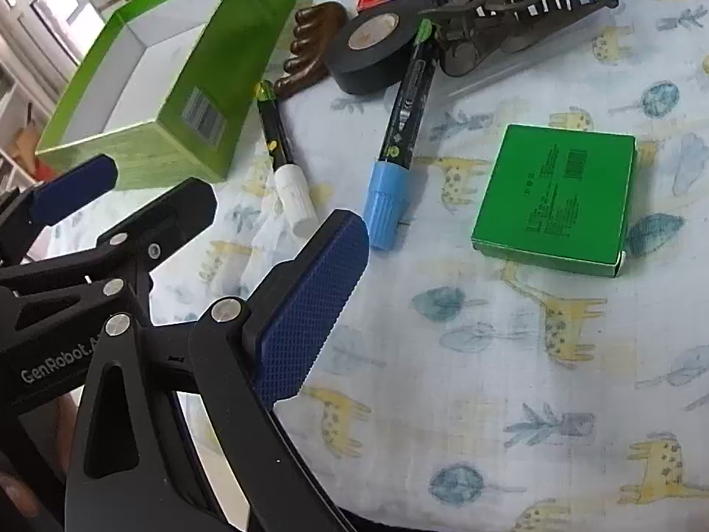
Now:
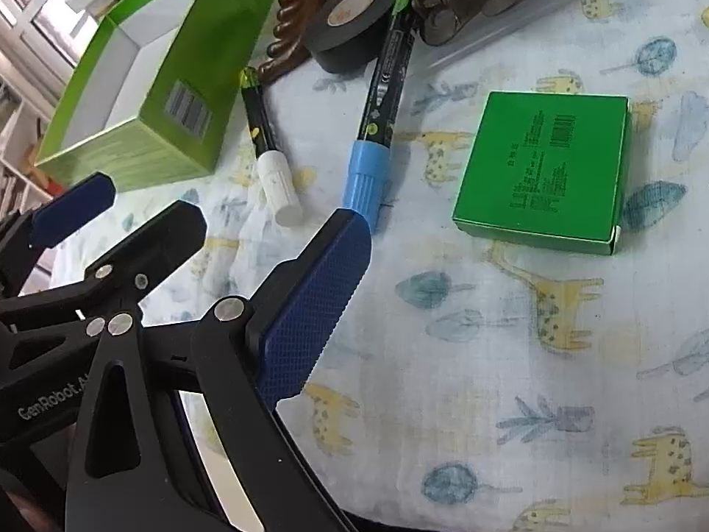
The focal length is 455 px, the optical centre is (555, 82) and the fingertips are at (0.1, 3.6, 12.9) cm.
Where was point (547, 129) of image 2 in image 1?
[561, 162]
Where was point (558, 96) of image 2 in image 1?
[570, 131]
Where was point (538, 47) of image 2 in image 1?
[551, 84]
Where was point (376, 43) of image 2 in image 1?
[397, 69]
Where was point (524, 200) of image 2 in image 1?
[539, 225]
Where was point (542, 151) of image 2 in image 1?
[556, 182]
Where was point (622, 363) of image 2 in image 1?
[621, 375]
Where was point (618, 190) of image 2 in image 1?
[624, 220]
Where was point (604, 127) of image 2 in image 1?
[613, 163]
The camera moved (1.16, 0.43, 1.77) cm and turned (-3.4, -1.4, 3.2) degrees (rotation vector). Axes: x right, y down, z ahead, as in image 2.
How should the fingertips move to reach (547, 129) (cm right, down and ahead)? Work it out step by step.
Same point in image 1: (561, 162)
Lens distortion: small
Without the rotation = (561, 162) rotated by (3.4, 1.4, -3.2) degrees = (576, 134)
Shift in x = 576 - 547 = 29 px
Pixels from centre = 576 - 555 = 21 px
Depth = (focal length * move right - pixels from centre * move ahead) / shift = (455 * 1.16 - 21 * 1.77) / 29 = (527.8 - 37.17) / 29 = 490.63 / 29 = 16.9 cm
Right of the camera = (x - centre x) * depth / focal length = (547 - 555) * 16.9 / 455 = -0.3 cm
Down from the camera = (y - centre y) * depth / focal length = (129 - 82) * 16.9 / 455 = 1.7 cm
Offset = (right, down, depth) - fingertips = (-0.3, 1.7, 16.9) - (0.1, 3.6, 12.9) = (-0.4, -1.9, 4.0) cm
If I closed now, would that point be between the fingertips? no
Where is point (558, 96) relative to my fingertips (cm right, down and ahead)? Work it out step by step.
Same point in image 1: (570, 131)
Lens distortion: small
Without the rotation = (570, 131) rotated by (3.4, 1.4, -3.2) degrees = (583, 103)
Shift in x = 583 - 558 = 25 px
Pixels from centre = 583 - 555 = 28 px
Depth = (focal length * move right - pixels from centre * move ahead) / shift = (455 * 1.16 - 28 * 1.77) / 25 = (527.8 - 49.56) / 25 = 478.24 / 25 = 19.1 cm
Right of the camera = (x - centre x) * depth / focal length = (558 - 555) * 19.1 / 455 = 0.1 cm
Down from the camera = (y - centre y) * depth / focal length = (96 - 82) * 19.1 / 455 = 0.6 cm
Offset = (right, down, depth) - fingertips = (0.1, 0.6, 19.1) - (0.1, 3.6, 12.9) = (0.0, -3.0, 6.2) cm
If I closed now, would that point be between the fingertips? no
